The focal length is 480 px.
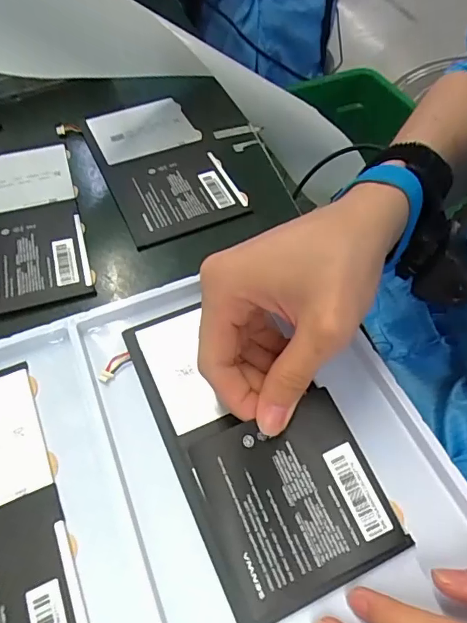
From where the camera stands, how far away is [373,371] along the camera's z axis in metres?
0.276

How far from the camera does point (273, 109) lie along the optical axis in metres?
0.480

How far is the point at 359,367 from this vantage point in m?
0.277

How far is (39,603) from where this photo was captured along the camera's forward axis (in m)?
0.213

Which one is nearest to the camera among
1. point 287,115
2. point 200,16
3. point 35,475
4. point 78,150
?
point 35,475

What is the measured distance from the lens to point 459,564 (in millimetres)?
220

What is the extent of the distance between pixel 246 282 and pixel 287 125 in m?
0.337

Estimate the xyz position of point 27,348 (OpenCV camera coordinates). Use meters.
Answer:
(-0.123, 0.022, 0.285)

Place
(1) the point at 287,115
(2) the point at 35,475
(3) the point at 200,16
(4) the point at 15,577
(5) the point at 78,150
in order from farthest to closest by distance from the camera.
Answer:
(3) the point at 200,16, (1) the point at 287,115, (5) the point at 78,150, (2) the point at 35,475, (4) the point at 15,577

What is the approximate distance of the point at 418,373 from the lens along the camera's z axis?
0.373 meters

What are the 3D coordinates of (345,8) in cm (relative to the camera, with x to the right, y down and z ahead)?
(33.7, -91.5, 144.6)

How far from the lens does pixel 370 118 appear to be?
2.480ft

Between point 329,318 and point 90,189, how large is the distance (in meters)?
0.241

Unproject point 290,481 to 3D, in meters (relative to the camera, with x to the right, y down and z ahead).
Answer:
(0.028, 0.083, 0.233)

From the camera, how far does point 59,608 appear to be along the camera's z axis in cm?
21.2

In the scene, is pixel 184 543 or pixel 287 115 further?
pixel 287 115

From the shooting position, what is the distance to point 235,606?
0.695ft

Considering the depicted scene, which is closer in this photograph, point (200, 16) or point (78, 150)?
point (78, 150)

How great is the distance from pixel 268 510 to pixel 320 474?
1.22 inches

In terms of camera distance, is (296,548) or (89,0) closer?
(296,548)

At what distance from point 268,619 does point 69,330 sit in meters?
0.184

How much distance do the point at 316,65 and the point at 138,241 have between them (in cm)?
69.9

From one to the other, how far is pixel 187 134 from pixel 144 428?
0.264 metres
